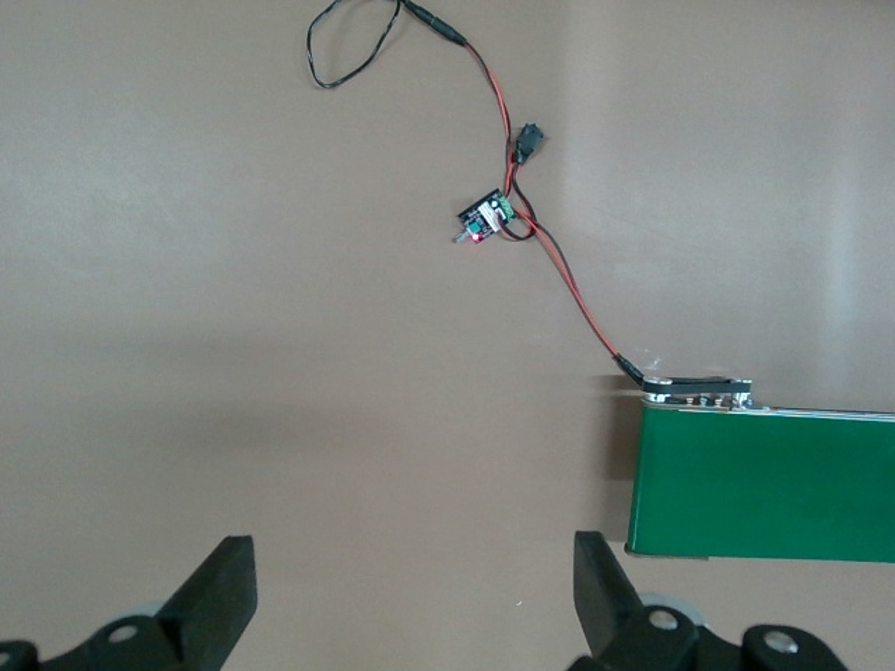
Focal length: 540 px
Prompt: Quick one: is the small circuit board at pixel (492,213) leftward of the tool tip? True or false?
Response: false

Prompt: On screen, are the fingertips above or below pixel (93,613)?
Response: above

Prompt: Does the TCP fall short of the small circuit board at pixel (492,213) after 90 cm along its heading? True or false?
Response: false

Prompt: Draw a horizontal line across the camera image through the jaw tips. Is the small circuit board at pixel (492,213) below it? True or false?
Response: false

